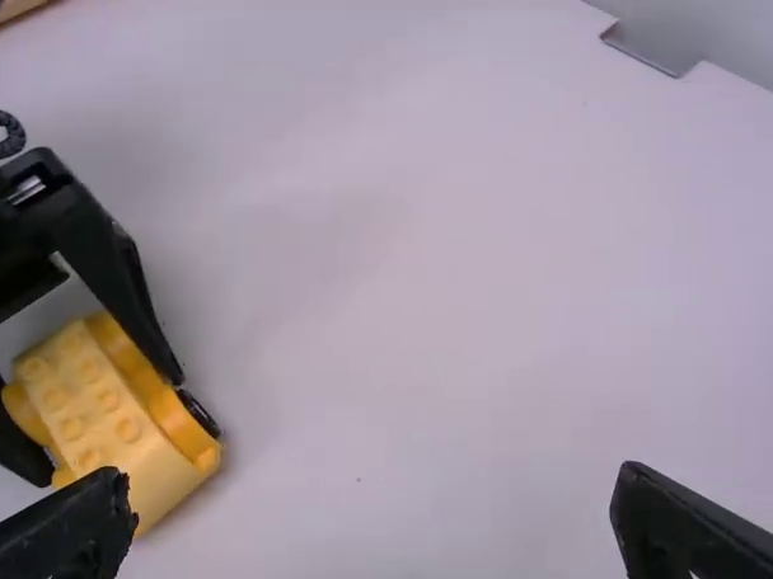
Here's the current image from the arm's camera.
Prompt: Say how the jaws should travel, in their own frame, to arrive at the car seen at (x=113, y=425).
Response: 99 millimeters left, 51 millimeters down and 82 millimeters forward.

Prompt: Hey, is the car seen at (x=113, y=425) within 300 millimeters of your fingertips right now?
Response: Yes.

